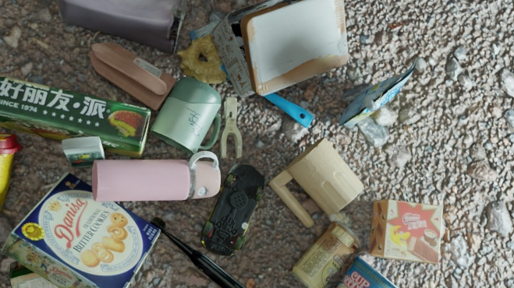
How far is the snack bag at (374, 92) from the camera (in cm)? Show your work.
Edges: (339, 122), (415, 68)
Physical size across the line of sight ≈ 14.9 cm
Size in pixels = √((415 - 339)² + (122 - 68)²) = 93 px
Focal length ≈ 720 px
Distance = focal length × physical size / size in pixels = 720 × 14.9 / 93 = 115.4 cm
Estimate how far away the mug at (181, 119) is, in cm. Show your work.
Edges: (209, 84), (176, 147)
Physical size across the line of sight ≈ 11.6 cm
Size in pixels = √((209 - 176)² + (147 - 84)²) = 71 px
Distance = focal length × physical size / size in pixels = 720 × 11.6 / 71 = 117.6 cm
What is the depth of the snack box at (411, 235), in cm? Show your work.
Edges: (370, 231), (444, 231)
Physical size across the line of sight ≈ 12.2 cm
Size in pixels = 444 - 370 = 74 px
Distance = focal length × physical size / size in pixels = 720 × 12.2 / 74 = 118.7 cm
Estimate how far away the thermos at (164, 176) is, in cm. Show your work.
Edges: (91, 184), (220, 173)
Physical size across the line of sight ≈ 20.4 cm
Size in pixels = √((220 - 91)² + (184 - 173)²) = 129 px
Distance = focal length × physical size / size in pixels = 720 × 20.4 / 129 = 113.9 cm
